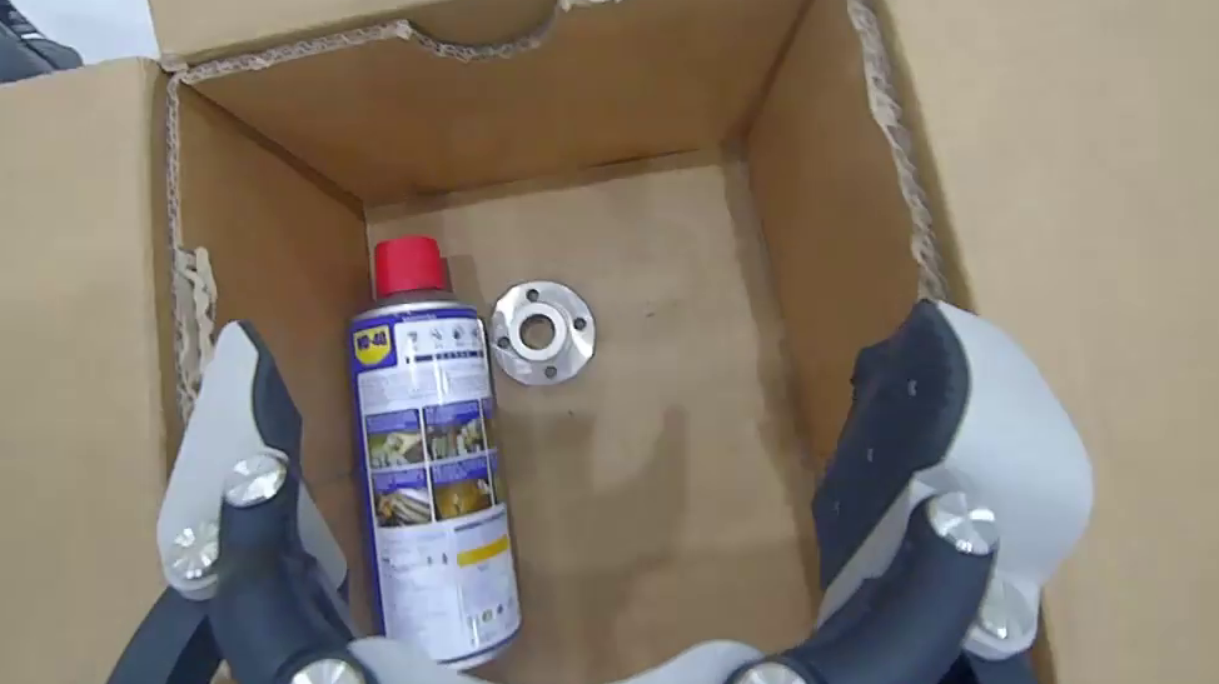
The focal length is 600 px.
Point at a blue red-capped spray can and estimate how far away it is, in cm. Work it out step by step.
Pixel: (432, 460)
Edges: (361, 460), (492, 444)
Apparent size = √((492 − 361)² + (460 − 444)²) = 132 px
Actual size ≈ 5.8 cm
Depth = focal length × actual size / apparent size = 600 × 5.8 / 132 = 26.4 cm
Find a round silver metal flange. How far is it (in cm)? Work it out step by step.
Pixel: (543, 333)
Edges: (535, 282), (550, 384)
Apparent size = √((550 − 535)² + (384 − 282)²) = 103 px
Actual size ≈ 5.5 cm
Depth = focal length × actual size / apparent size = 600 × 5.5 / 103 = 32.0 cm
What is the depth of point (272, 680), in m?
0.06
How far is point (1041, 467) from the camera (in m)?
0.07
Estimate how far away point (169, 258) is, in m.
0.19
